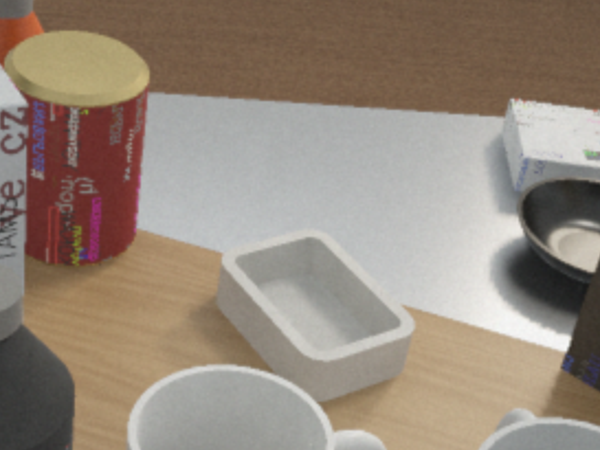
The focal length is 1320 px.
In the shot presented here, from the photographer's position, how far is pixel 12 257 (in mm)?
555

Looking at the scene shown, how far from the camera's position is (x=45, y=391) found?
474 mm

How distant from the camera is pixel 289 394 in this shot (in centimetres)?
52.5

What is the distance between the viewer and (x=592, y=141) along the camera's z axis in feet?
2.909

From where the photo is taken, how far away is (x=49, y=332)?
2.255 feet

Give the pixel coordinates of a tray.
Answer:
[317, 310]

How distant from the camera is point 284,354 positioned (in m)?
0.674

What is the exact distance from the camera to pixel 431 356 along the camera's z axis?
71.6cm

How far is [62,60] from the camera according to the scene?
69.5 centimetres

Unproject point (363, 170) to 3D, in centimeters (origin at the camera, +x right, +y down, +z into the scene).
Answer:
(4.2, -3.6, 86.6)
